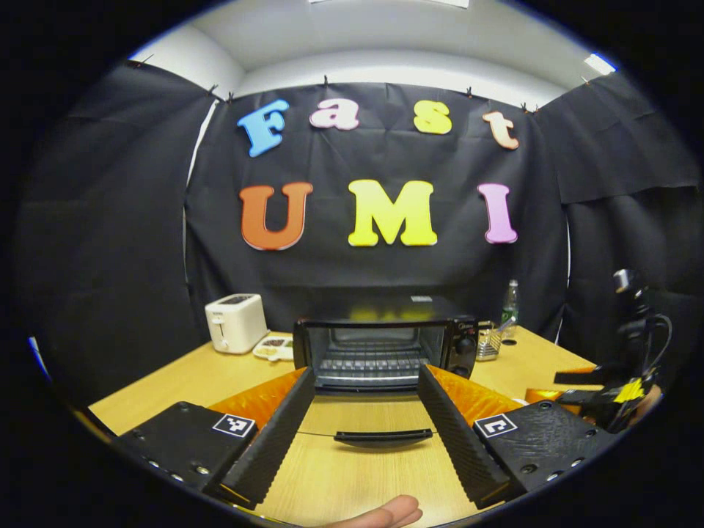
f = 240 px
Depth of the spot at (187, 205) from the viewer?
I'd estimate 77.1 cm.
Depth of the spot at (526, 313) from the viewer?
I'd estimate 75.9 cm.
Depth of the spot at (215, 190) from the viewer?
I'd estimate 80.5 cm.
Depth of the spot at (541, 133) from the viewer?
I'd estimate 73.4 cm.
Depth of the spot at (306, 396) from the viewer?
I'd estimate 12.3 cm.
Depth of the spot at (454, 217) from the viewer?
I'd estimate 80.9 cm.
